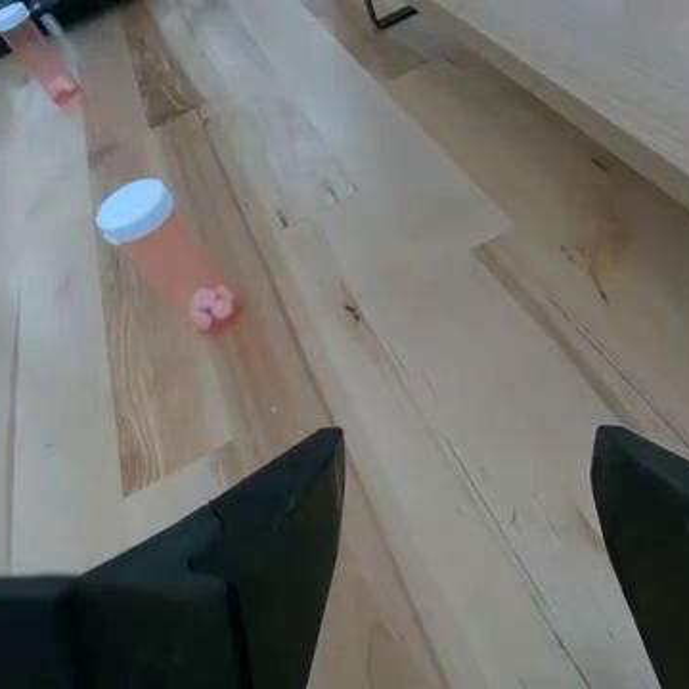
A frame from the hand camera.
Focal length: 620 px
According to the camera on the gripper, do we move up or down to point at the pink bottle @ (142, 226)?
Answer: Up
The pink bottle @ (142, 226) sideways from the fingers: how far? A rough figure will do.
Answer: Left by 106 mm
